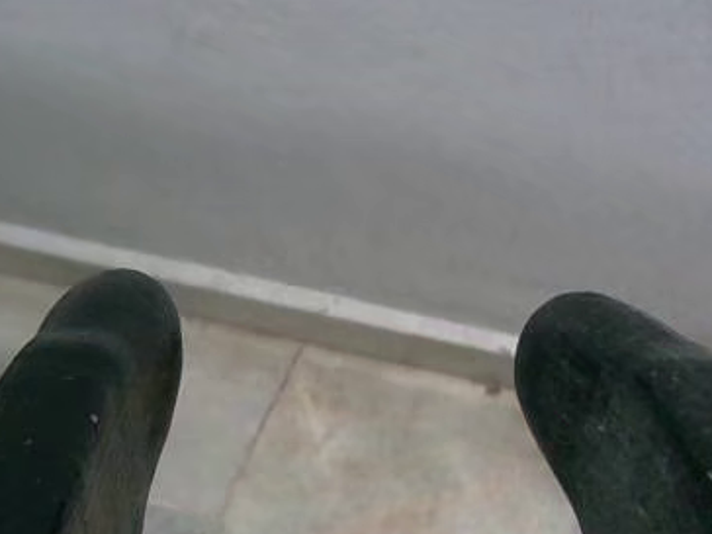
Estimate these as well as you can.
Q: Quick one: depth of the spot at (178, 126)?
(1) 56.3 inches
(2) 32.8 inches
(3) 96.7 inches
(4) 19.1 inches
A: (4) 19.1 inches
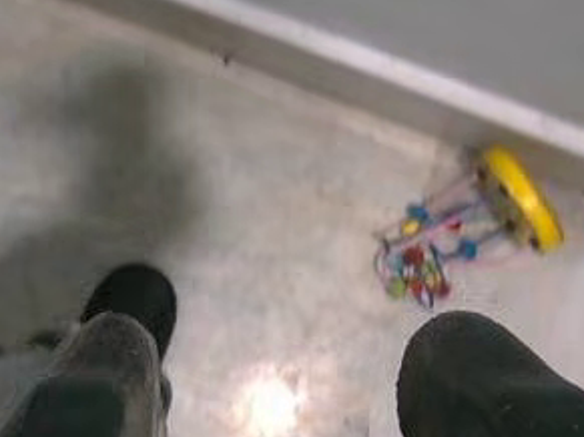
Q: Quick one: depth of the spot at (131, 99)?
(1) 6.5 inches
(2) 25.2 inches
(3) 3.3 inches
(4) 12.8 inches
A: (2) 25.2 inches
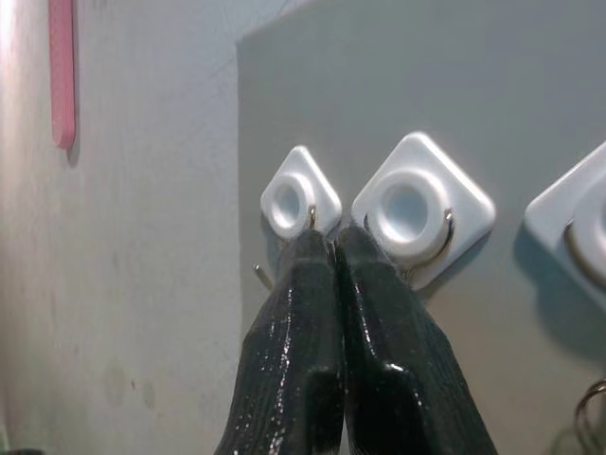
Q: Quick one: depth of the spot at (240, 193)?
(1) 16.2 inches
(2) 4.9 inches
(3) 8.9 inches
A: (3) 8.9 inches
